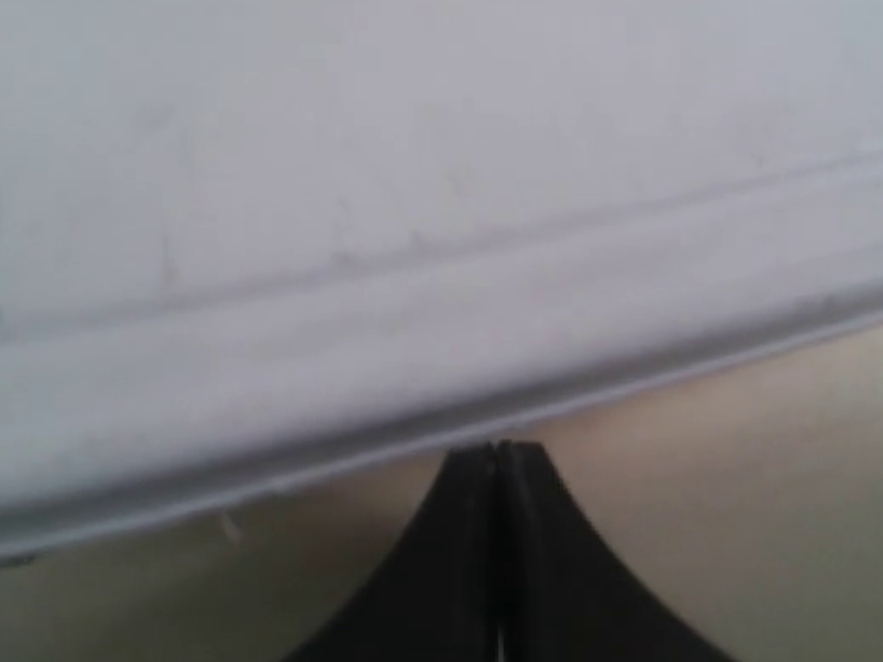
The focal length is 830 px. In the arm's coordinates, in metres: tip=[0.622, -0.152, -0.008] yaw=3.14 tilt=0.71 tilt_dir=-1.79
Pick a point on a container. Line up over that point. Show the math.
Container: pixel (458, 164)
Where the gripper would land: (473, 511)
Gap right in the image ≈ -0.002 m
Gap up in the image ≈ 0.066 m
Image right, in the arm's axes = (cos(yaw), sin(yaw)) = (cos(3.14), sin(3.14)) = (-1.000, 0.002)
Image up, in the arm's axes = (-sin(yaw), cos(yaw)) = (-0.002, -1.000)
Move = gap right × image right + gap up × image up = -0.002 × (-1.000, 0.002) + 0.066 × (-0.002, -1.000) = (0.002, -0.066) m
New position = tip + move = (0.622, -0.152) + (0.002, -0.066) = (0.624, -0.218) m
Distance to move = √(0.002² + (-0.066)²) = 0.066 m
Lined up before the move (within 0.02 m)? 0.066 ≥ 0.02, so no
